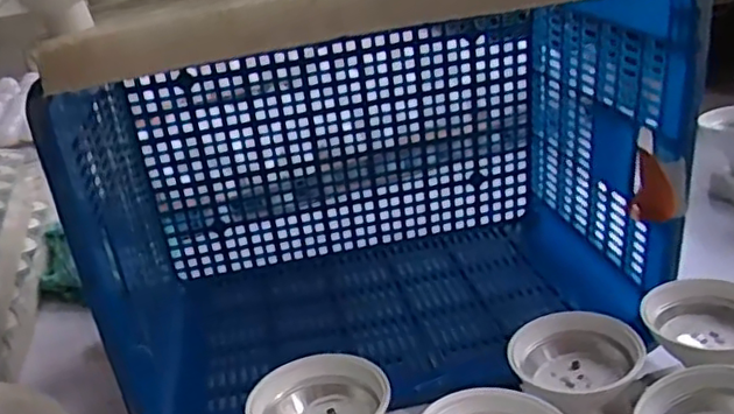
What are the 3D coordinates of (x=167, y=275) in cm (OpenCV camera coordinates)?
(-28.5, 9.9, 96.6)

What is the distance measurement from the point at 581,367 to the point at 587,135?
32.5 centimetres

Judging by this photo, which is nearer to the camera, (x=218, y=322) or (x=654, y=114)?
(x=654, y=114)

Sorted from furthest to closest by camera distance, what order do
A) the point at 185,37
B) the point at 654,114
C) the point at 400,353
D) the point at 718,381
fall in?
the point at 400,353 → the point at 654,114 → the point at 718,381 → the point at 185,37

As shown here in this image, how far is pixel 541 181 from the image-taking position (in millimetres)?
1002

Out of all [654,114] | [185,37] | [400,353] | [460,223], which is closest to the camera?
[185,37]

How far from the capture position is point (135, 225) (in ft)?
2.78

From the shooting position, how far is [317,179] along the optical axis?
991mm

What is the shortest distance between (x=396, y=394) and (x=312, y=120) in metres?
0.40

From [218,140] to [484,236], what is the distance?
1.355 ft

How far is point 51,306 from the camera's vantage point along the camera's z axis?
101.2 centimetres

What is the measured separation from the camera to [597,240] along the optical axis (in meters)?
0.87

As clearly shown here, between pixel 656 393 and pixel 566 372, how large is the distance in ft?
0.33

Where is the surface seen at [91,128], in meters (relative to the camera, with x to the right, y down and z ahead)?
(-0.284, -0.080, 0.705)

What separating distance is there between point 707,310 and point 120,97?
706 millimetres

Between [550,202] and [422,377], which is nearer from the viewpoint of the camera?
[422,377]

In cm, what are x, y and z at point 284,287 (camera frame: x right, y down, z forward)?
(-11.7, 11.5, 97.2)

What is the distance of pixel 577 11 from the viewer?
2.796 ft

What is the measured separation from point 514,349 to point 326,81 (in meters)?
0.46

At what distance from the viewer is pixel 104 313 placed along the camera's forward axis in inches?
25.13

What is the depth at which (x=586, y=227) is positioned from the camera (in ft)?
2.93

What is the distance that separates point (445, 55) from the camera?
95.2 centimetres

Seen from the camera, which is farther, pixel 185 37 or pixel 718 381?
pixel 718 381
